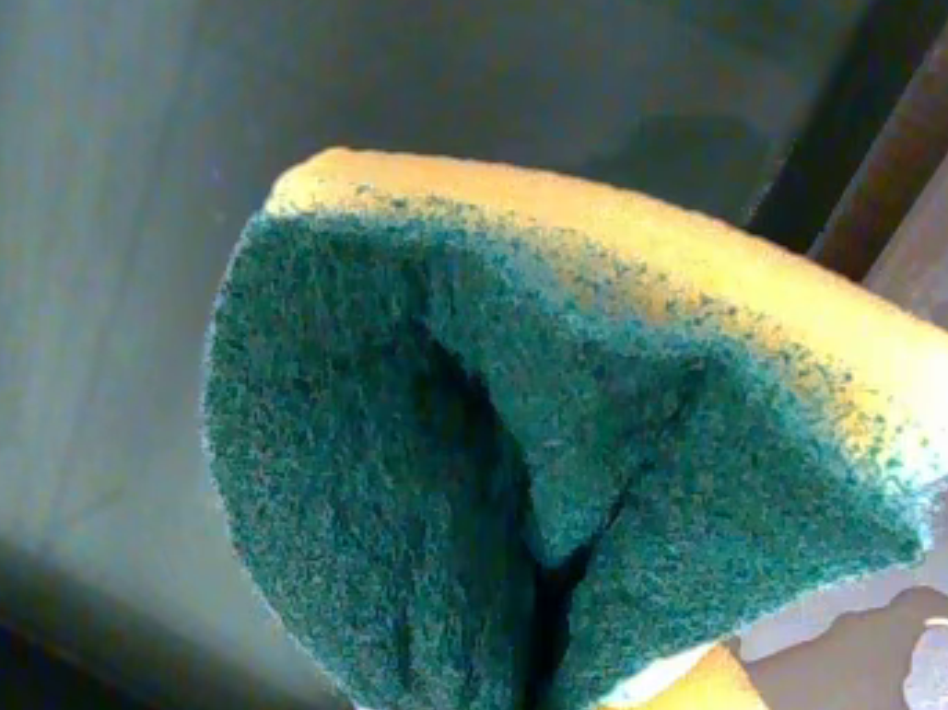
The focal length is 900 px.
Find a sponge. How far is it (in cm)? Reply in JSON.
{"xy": [584, 429], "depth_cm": 8.3}
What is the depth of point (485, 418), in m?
0.089
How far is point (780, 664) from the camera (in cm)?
20.6
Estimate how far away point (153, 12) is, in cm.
18.4
